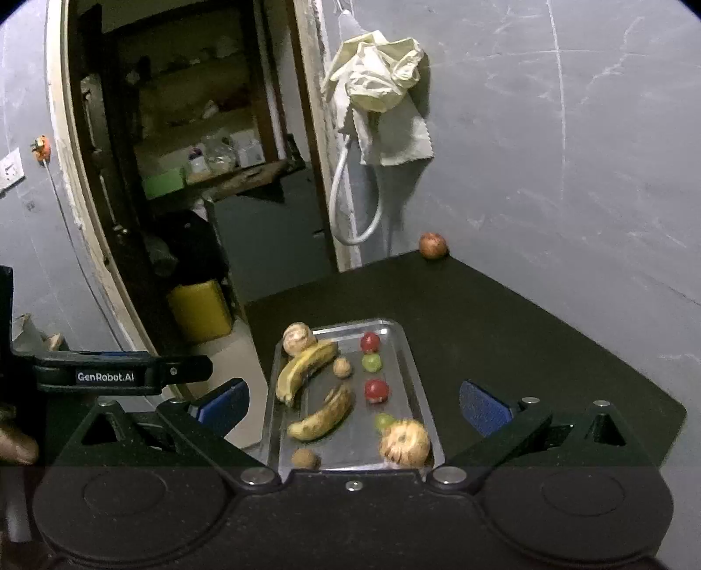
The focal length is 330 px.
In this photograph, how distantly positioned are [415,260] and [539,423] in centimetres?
70.4

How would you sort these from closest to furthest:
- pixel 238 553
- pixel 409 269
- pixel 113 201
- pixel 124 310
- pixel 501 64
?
pixel 238 553 < pixel 501 64 < pixel 409 269 < pixel 124 310 < pixel 113 201

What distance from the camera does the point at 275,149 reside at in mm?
1895

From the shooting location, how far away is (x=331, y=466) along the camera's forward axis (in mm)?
345

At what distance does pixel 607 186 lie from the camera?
13.29 inches

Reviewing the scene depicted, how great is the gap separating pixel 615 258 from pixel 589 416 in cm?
44.2

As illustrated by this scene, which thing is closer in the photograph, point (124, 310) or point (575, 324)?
point (575, 324)

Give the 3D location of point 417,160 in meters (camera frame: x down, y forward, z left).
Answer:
(-0.340, 0.736, -0.151)

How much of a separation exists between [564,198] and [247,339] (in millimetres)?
1768

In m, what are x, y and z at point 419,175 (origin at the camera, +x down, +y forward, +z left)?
(-0.309, 0.756, -0.157)

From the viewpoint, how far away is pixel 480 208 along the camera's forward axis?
612mm

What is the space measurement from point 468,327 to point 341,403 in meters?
0.256

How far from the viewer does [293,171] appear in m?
1.248

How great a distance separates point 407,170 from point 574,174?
0.476 meters

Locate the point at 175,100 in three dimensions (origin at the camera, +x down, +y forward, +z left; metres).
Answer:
(-1.252, 1.534, 1.123)

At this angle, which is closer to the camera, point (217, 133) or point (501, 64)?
point (501, 64)

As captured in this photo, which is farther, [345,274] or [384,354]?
[345,274]

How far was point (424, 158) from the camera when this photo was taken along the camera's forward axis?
0.713 metres

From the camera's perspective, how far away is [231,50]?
1.502 metres

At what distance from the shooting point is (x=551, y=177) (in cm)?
42.6

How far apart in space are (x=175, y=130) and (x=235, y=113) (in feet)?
1.327

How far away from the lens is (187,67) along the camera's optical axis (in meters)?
1.454

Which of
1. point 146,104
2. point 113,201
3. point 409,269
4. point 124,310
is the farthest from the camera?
point 146,104
